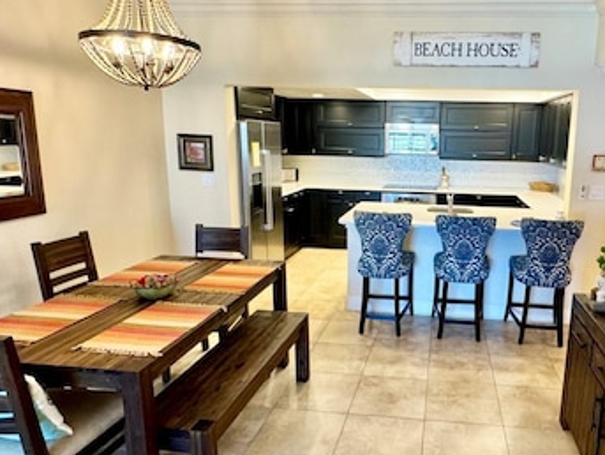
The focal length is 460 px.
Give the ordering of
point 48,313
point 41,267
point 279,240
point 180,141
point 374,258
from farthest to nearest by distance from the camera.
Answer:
point 279,240
point 180,141
point 374,258
point 41,267
point 48,313

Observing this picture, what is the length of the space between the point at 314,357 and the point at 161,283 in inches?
53.7

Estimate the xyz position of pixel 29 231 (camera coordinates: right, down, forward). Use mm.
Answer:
(-1669, 28, 3380)

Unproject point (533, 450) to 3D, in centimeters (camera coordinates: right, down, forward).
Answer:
(123, 119, 223)

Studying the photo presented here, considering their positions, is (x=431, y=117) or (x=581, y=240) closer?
(x=581, y=240)

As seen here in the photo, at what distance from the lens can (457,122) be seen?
5840mm

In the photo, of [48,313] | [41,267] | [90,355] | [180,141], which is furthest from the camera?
[180,141]

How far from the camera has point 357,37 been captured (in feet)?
12.7

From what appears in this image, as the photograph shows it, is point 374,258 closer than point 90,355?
No

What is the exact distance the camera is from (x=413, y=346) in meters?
3.52

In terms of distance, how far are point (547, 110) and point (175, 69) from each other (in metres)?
4.35

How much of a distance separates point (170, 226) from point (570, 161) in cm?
380

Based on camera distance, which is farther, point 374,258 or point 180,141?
point 180,141

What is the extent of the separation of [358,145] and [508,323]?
3.37 m

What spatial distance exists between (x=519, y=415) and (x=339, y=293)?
2.46 m

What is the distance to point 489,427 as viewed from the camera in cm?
246

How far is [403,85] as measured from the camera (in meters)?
3.80

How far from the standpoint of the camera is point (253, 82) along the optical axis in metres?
4.27

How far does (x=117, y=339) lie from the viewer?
207 centimetres

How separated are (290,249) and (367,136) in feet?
6.13

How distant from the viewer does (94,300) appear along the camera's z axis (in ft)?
8.42

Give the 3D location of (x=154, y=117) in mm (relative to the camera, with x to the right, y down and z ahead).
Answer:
(-1260, -998, 4541)

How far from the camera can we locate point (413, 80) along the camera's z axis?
3774 mm
